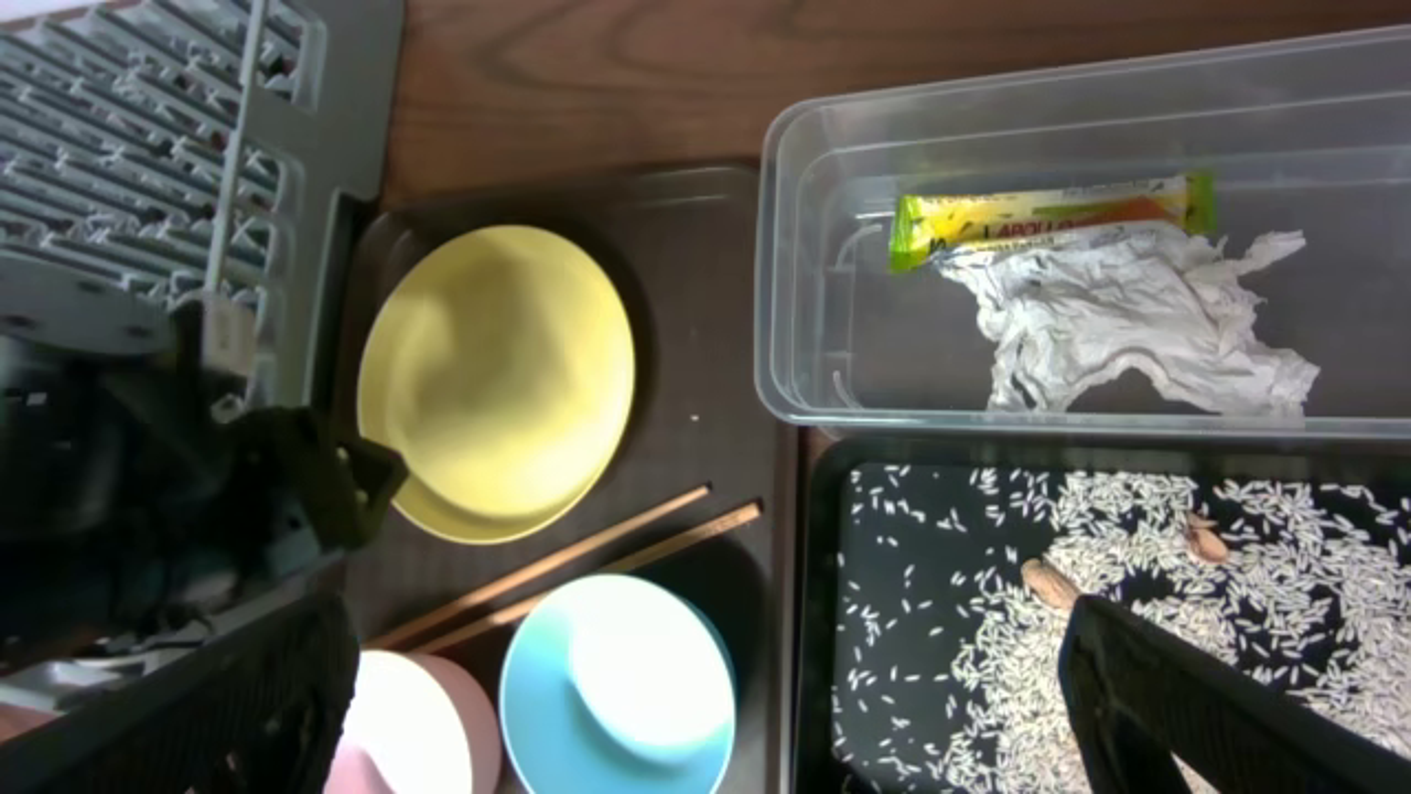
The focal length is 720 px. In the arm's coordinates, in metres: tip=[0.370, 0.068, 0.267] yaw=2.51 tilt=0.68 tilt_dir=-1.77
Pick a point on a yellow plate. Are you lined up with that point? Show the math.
Yellow plate: at (497, 373)
Spot straight below the gripper: (879, 563)
Offset right in the image ≈ -0.220 m
Offset up in the image ≈ 0.107 m
Image right, in the arm's axes = (cos(yaw), sin(yaw)) = (cos(2.51), sin(2.51)) = (-0.807, 0.590)
Image up, in the arm's axes = (-sin(yaw), cos(yaw)) = (-0.590, -0.807)
Move = offset right × image right + offset up × image up = -0.220 × (-0.807, 0.590) + 0.107 × (-0.590, -0.807) = (0.114, -0.216) m
New position = tip + move = (0.370, 0.068) + (0.114, -0.216) = (0.484, -0.148) m
Length of the move = √(0.114² + (-0.216)²) = 0.244 m
Lined up (within 0.02 m)? 0.244 ≥ 0.02, so no
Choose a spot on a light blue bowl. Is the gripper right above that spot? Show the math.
Light blue bowl: at (569, 759)
Spot straight below the gripper: (879, 563)
Offset right in the image ≈ -0.153 m
Offset up in the image ≈ -0.099 m
Image right, in the arm's axes = (cos(yaw), sin(yaw)) = (cos(2.51), sin(2.51)) = (-0.807, 0.590)
Image up, in the arm's axes = (-sin(yaw), cos(yaw)) = (-0.590, -0.807)
Move = offset right × image right + offset up × image up = -0.153 × (-0.807, 0.590) + (-0.099) × (-0.590, -0.807) = (0.182, -0.010) m
New position = tip + move = (0.370, 0.068) + (0.182, -0.010) = (0.552, 0.058) m
Length of the move = √(0.182² + (-0.010)²) = 0.182 m
Lined up (within 0.02 m)? 0.182 ≥ 0.02, so no
